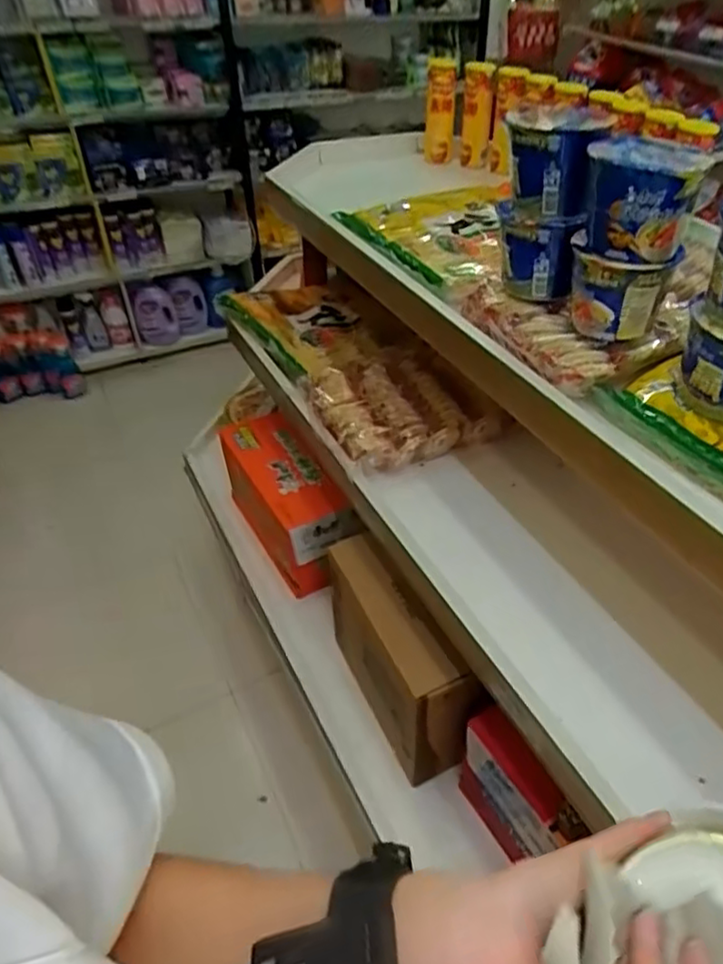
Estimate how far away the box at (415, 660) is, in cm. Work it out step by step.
Opposite edges: (340, 540), (459, 764)
Actual size: about 43.5 cm
Apparent size = sqrt((459 - 340)^2 + (764 - 540)^2) = 254 px
Focal length: about 650 px
Distance from the camera = focal length * actual size / apparent size = 650 * 43.5 / 254 = 111.3 cm
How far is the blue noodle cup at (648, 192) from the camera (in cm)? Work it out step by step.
Opposite edges: (648, 138), (648, 265)
Actual size: about 14.2 cm
Apparent size = 265 - 138 = 127 px
Distance from the camera = focal length * actual size / apparent size = 650 * 14.2 / 127 = 72.7 cm
